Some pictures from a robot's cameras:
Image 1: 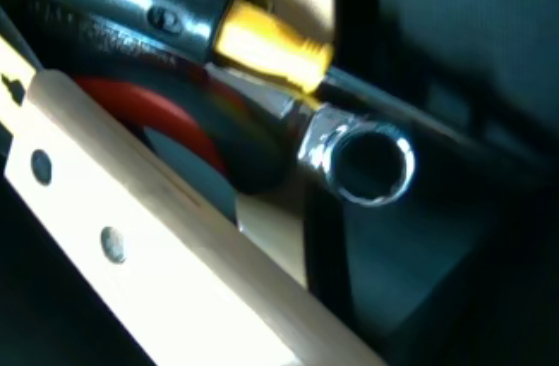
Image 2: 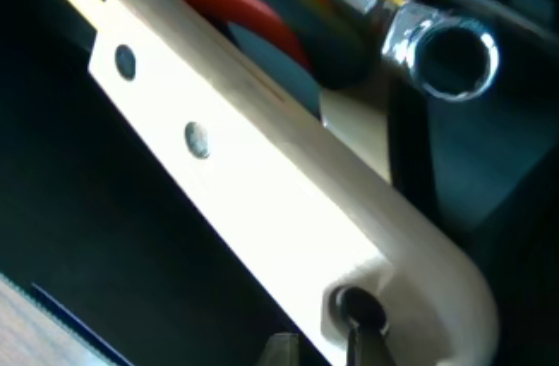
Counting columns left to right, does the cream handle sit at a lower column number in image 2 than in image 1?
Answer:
no
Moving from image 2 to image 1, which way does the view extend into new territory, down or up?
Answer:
up
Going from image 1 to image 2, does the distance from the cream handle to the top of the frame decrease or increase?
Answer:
decrease
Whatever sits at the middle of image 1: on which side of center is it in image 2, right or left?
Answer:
right
